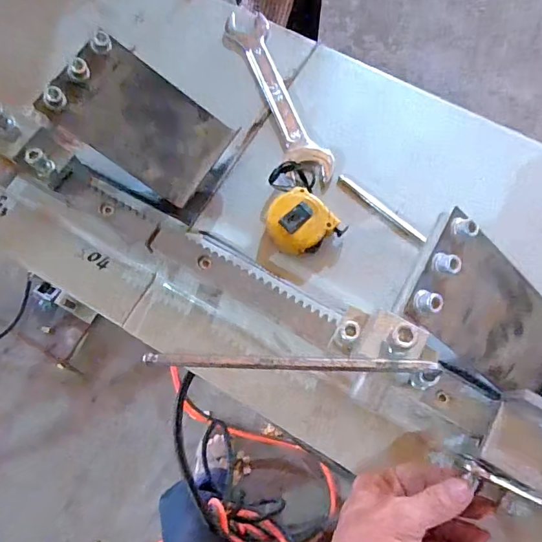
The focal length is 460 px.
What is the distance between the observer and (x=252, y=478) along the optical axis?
1.18 m

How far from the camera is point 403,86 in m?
0.53

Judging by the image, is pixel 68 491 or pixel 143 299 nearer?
pixel 143 299

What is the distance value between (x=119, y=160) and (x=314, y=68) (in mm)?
266

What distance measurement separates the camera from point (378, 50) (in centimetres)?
161.1

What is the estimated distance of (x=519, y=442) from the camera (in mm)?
344

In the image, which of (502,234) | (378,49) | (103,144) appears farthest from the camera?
(378,49)

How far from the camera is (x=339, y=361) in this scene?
296mm

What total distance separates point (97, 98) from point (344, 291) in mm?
293

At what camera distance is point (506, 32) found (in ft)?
5.25

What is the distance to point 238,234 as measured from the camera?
1.560ft

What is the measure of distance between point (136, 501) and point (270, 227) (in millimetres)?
1010

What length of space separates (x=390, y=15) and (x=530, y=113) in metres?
0.62

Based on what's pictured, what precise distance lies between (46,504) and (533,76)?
77.70 inches

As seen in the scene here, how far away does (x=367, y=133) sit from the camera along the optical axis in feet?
1.67

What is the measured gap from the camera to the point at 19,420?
1.24m

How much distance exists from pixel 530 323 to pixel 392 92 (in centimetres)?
29.2

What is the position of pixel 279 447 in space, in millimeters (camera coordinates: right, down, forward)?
(23, 465, 1203)

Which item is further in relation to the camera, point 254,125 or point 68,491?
point 68,491

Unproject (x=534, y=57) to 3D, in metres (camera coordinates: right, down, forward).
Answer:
(0.901, -0.728, 1.565)

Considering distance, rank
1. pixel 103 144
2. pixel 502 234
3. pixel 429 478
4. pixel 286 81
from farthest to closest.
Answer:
pixel 286 81, pixel 502 234, pixel 103 144, pixel 429 478

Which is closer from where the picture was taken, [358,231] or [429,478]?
[429,478]

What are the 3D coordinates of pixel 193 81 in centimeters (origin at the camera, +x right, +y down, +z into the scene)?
(-8.5, -20.8, 50.0)
